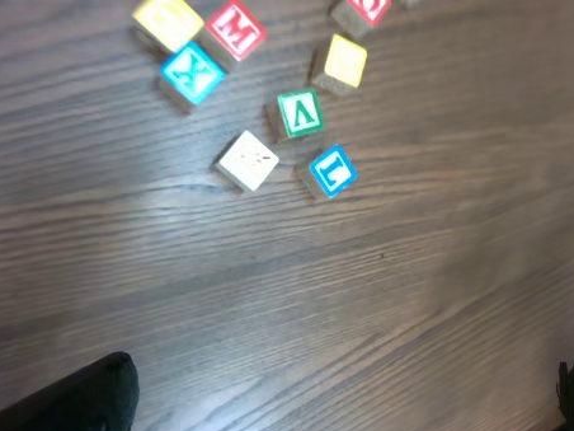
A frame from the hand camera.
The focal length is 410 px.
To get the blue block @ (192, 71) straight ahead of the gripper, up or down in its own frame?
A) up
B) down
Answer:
A)
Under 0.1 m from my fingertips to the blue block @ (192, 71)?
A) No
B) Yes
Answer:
A)
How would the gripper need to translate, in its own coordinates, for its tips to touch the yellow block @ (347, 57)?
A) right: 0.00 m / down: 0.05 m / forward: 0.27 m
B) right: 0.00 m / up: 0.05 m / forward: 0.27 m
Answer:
B)
